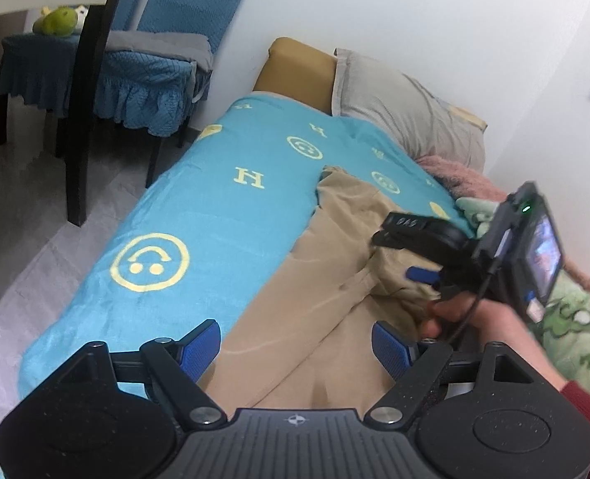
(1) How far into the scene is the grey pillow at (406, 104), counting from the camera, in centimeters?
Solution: About 88.2 centimeters
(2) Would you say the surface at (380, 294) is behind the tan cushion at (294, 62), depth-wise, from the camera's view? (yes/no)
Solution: No
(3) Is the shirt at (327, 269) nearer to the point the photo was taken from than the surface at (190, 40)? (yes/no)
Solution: Yes
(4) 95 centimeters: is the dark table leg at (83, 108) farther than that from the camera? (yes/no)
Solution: No
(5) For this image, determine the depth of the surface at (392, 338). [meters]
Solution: About 0.115 meters
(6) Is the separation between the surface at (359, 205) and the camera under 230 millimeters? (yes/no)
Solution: No
